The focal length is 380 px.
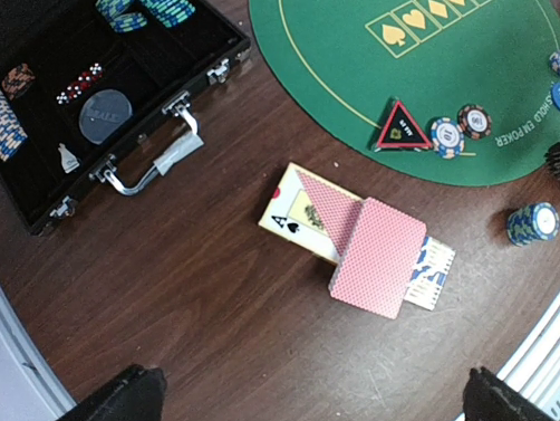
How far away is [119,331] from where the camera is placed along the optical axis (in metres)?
0.332

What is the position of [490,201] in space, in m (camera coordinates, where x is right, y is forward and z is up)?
(0.231, 0.369, 0.009)

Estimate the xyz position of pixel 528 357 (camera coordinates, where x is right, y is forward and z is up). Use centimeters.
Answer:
(27.7, 33.7, -17.0)

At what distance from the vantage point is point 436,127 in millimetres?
368

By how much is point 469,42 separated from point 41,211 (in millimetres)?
527

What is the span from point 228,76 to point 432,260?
28.2 cm

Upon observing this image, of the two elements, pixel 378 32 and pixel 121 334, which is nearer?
pixel 121 334

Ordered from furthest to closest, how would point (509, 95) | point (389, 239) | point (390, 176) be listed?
point (509, 95), point (390, 176), point (389, 239)

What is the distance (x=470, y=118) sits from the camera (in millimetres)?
376

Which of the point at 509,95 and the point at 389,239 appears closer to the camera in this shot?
the point at 389,239

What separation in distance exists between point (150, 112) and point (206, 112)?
0.201 feet

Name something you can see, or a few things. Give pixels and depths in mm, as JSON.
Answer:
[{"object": "black case", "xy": [81, 66], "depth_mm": 359}, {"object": "dark wooden table", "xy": [218, 311], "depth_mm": 340}]

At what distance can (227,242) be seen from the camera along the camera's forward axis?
352 millimetres

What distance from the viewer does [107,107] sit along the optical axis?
0.356 metres

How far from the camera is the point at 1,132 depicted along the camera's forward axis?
0.320m

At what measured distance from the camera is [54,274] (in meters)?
0.338

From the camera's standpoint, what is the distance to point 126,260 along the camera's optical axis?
345 mm

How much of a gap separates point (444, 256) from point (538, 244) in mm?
142
